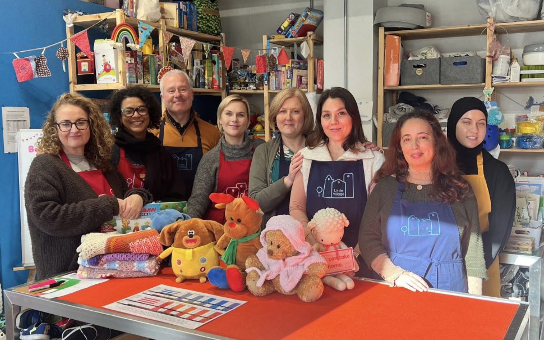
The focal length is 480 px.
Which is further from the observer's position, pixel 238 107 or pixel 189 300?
pixel 238 107

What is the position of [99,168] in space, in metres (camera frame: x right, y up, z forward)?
(-0.81, 0.01, 2.27)

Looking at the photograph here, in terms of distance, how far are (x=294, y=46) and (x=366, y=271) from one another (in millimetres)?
3449

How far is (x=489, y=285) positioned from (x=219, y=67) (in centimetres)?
367

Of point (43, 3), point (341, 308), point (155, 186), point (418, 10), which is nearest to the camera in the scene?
point (341, 308)

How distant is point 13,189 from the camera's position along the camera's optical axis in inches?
136

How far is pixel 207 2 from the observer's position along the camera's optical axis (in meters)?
5.04

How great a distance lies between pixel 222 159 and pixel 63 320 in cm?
107

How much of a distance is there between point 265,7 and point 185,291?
4556mm

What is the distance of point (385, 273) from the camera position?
72.1 inches

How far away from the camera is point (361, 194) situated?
7.01 ft

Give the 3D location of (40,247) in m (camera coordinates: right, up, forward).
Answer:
(-0.98, -0.33, 2.03)

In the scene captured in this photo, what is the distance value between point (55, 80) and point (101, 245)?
7.47 ft

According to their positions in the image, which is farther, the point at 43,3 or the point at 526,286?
the point at 43,3

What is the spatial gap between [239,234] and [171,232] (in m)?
0.30

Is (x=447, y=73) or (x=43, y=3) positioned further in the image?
(x=447, y=73)

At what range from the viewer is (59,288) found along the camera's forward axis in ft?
5.97

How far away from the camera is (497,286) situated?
2137 mm

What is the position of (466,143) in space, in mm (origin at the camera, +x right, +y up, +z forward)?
(872, 121, 2156)

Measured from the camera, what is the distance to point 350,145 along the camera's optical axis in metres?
2.22

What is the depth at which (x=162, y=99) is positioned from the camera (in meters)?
3.04

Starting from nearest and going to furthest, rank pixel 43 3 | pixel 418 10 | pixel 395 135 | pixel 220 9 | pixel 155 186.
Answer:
pixel 395 135, pixel 155 186, pixel 43 3, pixel 418 10, pixel 220 9

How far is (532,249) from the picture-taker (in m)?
2.36
